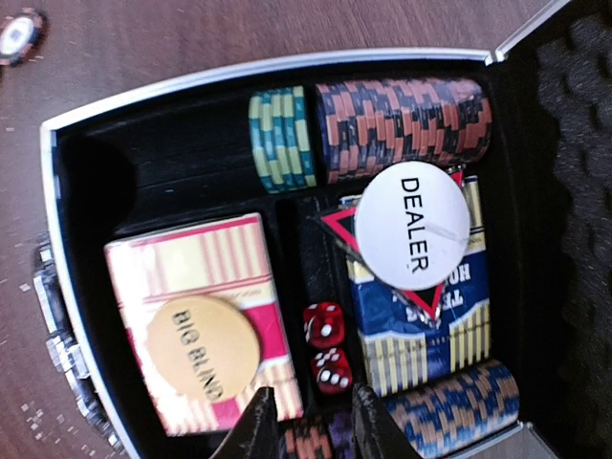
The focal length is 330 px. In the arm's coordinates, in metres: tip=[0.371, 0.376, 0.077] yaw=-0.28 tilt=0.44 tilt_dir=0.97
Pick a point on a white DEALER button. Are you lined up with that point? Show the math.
White DEALER button: at (413, 214)
Spot straight below the gripper: (301, 353)
Gap right in the picture ≈ 0.039 m
Gap up in the picture ≈ 0.058 m
Picture right, in the arm's axes = (cos(yaw), sin(yaw)) = (cos(-0.28), sin(-0.28)) = (0.961, -0.276)
Picture up, in the arm's axes = (-sin(yaw), cos(yaw)) = (0.276, 0.961)
Move = gap right × picture right + gap up × picture up = 0.039 × (0.961, -0.276) + 0.058 × (0.276, 0.961) = (0.053, 0.045) m
Goal = tip + move = (0.371, 0.376) + (0.053, 0.045) = (0.424, 0.421) m
Length of the move = √(0.053² + 0.045²) = 0.070 m
Lined up (within 0.02 m)? 0.070 ≥ 0.02, so no
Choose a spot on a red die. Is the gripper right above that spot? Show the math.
Red die: at (323, 319)
Spot straight below the gripper: (301, 353)
Gap right in the picture ≈ 0.010 m
Gap up in the picture ≈ 0.014 m
Picture right, in the arm's axes = (cos(yaw), sin(yaw)) = (cos(-0.28), sin(-0.28)) = (0.961, -0.276)
Picture up, in the arm's axes = (-sin(yaw), cos(yaw)) = (0.276, 0.961)
Move = gap right × picture right + gap up × picture up = 0.010 × (0.961, -0.276) + 0.014 × (0.276, 0.961) = (0.013, 0.011) m
Goal = tip + move = (0.371, 0.376) + (0.013, 0.011) = (0.384, 0.387) m
Length of the move = √(0.013² + 0.011²) = 0.017 m
Lined up (within 0.02 m)? 0.017 < 0.02, so yes
